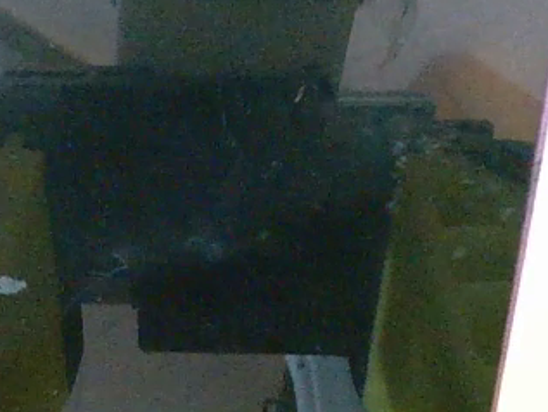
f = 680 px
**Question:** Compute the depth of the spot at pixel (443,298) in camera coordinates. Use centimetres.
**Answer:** 9.1 cm.

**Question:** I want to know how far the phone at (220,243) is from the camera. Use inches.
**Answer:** 3.4 in.

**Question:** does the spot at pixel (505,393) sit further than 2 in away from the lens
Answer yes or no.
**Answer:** Yes.

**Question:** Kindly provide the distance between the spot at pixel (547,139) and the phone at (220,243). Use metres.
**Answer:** 0.044 m.

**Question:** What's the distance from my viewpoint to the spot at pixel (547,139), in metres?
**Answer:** 0.091 m.

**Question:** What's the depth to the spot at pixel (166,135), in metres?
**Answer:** 0.080 m.

